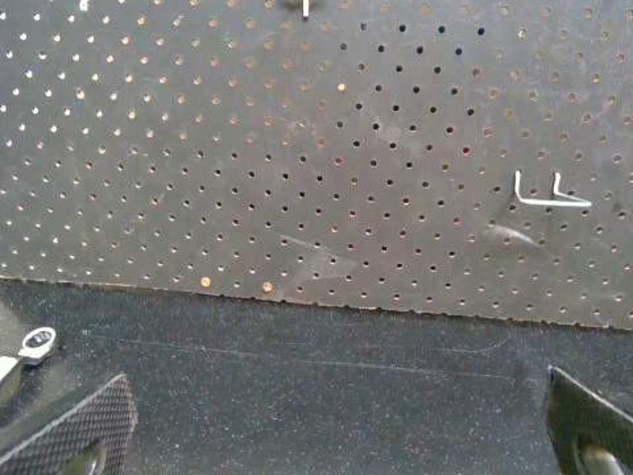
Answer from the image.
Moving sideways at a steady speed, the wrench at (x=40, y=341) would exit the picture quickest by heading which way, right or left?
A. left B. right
A
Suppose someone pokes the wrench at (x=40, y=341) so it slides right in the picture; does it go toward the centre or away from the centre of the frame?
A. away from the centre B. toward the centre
B
